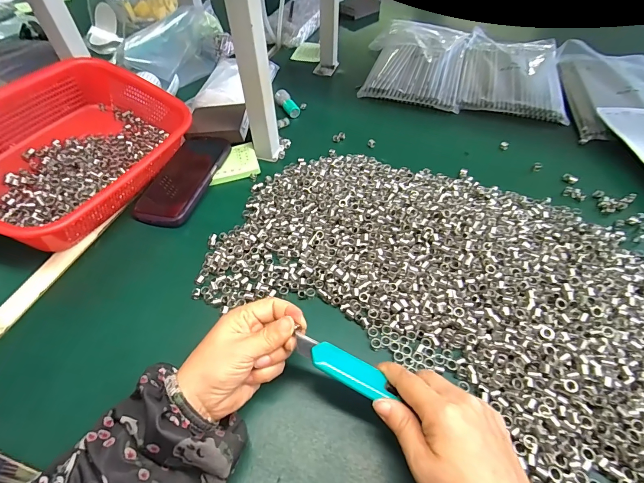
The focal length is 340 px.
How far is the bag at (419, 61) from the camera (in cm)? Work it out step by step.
Endpoints: (356, 93), (459, 109)
Actual size ≈ 21.8 cm
Size in pixels = √((459 - 356)² + (109 - 93)²) = 104 px
Distance from the camera = focal length · actual size / size in pixels = 340 · 21.8 / 104 = 71.3 cm
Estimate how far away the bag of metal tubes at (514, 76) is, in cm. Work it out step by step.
Endpoints: (460, 74), (562, 90)
Actual size ≈ 20.9 cm
Size in pixels = √((562 - 460)² + (90 - 74)²) = 103 px
Distance from the camera = focal length · actual size / size in pixels = 340 · 20.9 / 103 = 69.0 cm
